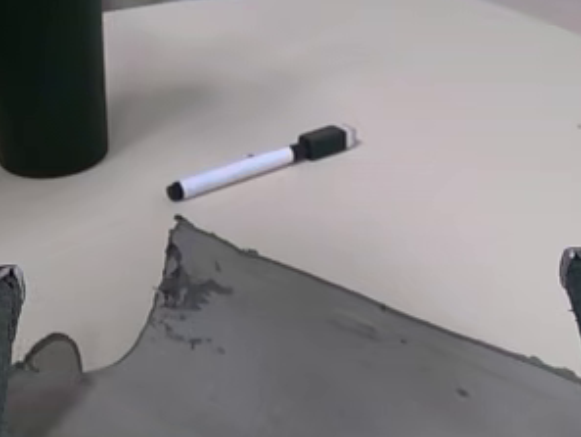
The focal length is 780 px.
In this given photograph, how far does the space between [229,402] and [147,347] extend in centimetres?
3.9

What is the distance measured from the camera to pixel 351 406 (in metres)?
0.228

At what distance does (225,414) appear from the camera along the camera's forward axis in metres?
0.236

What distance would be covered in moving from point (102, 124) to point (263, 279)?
0.180m

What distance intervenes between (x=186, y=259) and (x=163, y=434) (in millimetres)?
61

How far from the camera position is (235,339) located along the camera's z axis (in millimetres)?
252

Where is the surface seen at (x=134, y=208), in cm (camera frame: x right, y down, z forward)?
(-7.2, -0.5, 35.3)

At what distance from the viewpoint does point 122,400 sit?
241 millimetres

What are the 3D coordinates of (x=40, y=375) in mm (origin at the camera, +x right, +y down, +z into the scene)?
(-76, 48, 229)

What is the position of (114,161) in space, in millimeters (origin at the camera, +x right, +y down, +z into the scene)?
(-91, -29, 393)

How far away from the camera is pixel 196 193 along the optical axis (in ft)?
1.192

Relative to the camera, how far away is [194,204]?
1.176 ft

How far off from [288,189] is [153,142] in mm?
87

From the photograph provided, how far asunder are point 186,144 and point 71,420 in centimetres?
20.5

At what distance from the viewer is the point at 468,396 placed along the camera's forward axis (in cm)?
21.6

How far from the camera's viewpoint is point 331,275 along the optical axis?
12.17 inches

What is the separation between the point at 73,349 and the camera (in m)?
0.238

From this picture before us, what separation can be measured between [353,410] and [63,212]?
183mm
